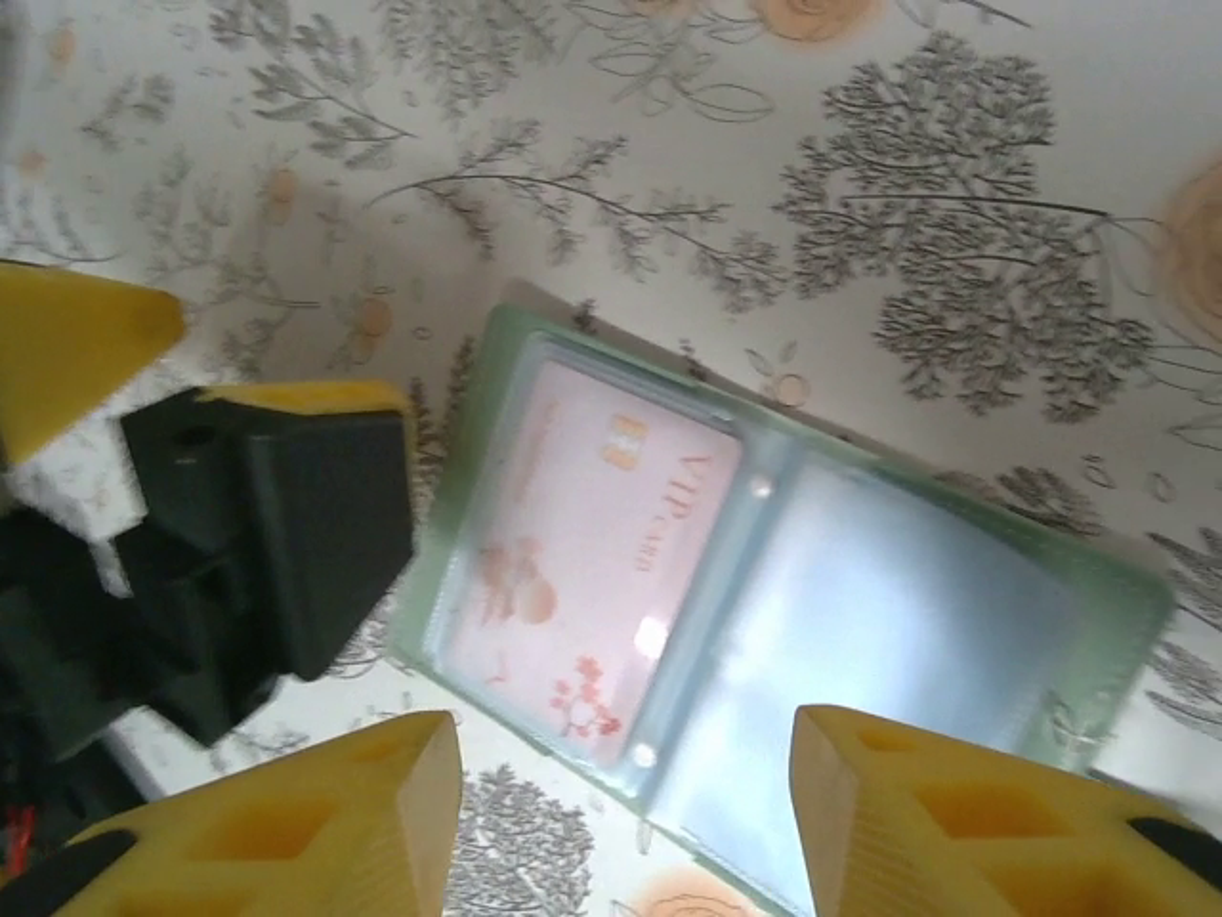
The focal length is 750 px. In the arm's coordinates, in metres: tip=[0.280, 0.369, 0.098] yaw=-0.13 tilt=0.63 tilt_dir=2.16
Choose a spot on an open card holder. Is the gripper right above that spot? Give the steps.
Open card holder: pixel (917, 612)
Going straight down, the gripper lands at: (777, 622)
Gap right in the picture ≈ 0.029 m
Gap up in the picture ≈ 0.004 m
Picture right, in the arm's axes = (cos(yaw), sin(yaw)) = (cos(-0.13), sin(-0.13)) = (0.992, -0.130)
Picture up, in the arm's axes = (-sin(yaw), cos(yaw)) = (0.130, 0.992)
Move = gap right × picture right + gap up × picture up = 0.029 × (0.992, -0.130) + 0.004 × (0.130, 0.992) = (0.029, 0.000) m
Goal = tip + move = (0.280, 0.369) + (0.029, 0.000) = (0.309, 0.369) m
Distance to move = √(0.029² + 0.000²) = 0.029 m
Lined up (within 0.02 m)? 0.029 ≥ 0.02, so no
